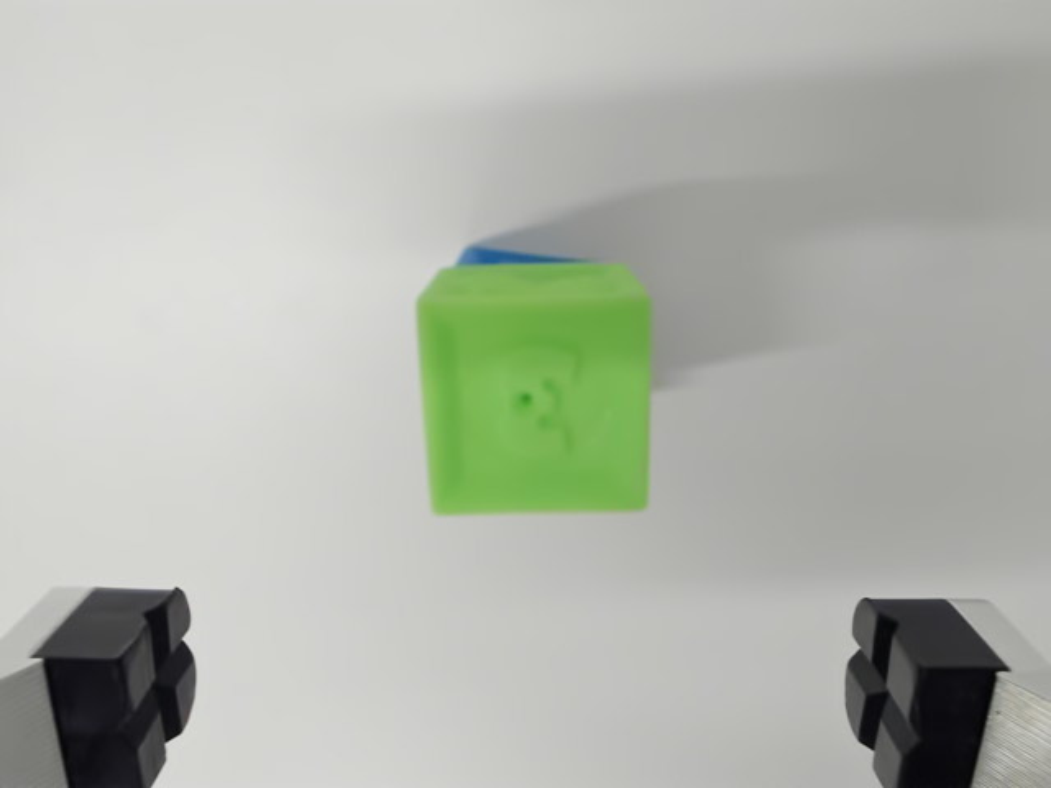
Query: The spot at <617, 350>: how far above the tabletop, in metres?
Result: 0.102 metres.
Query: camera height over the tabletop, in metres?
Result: 0.296 metres.
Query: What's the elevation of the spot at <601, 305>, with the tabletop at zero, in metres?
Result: 0.101 metres.
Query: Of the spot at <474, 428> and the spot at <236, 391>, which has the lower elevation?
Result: The spot at <236, 391>.
